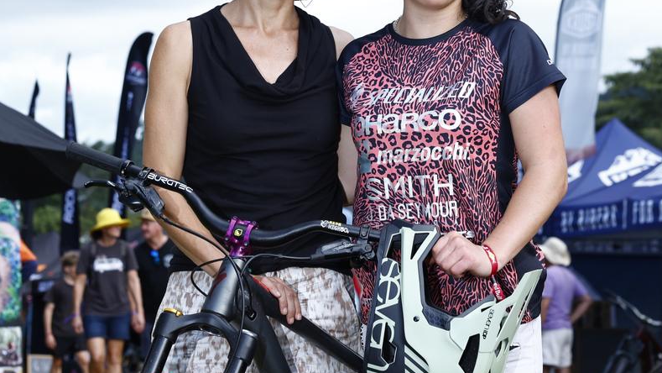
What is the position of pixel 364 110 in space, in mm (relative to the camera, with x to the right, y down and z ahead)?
(80, -180, 2750)

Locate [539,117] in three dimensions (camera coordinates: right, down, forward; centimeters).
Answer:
(48, -16, 264)

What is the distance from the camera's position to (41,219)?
53525 mm

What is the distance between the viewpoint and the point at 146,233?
11636 mm

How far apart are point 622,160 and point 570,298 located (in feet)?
12.6

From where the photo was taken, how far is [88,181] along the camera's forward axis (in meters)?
2.50

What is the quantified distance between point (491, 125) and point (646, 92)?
1587 inches

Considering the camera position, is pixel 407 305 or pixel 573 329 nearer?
pixel 407 305

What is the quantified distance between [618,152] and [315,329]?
44.3 feet

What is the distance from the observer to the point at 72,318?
14.4 meters

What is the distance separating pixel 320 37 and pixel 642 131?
38457mm

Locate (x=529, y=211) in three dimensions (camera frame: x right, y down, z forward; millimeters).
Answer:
(444, 55, 2587)

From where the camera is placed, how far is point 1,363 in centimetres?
966

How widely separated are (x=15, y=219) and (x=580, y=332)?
7669 mm

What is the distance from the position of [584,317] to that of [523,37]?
49.0 ft

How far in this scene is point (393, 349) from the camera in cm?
243

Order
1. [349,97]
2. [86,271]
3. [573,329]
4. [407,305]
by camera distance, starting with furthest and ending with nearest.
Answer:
1. [573,329]
2. [86,271]
3. [349,97]
4. [407,305]

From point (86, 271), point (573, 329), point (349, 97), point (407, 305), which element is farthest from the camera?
point (573, 329)

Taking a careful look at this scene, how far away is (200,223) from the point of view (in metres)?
2.93

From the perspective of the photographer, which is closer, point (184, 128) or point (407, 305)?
point (407, 305)

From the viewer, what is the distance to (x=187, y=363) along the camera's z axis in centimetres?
293

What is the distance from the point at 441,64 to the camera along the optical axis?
271cm

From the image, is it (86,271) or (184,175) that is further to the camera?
(86,271)
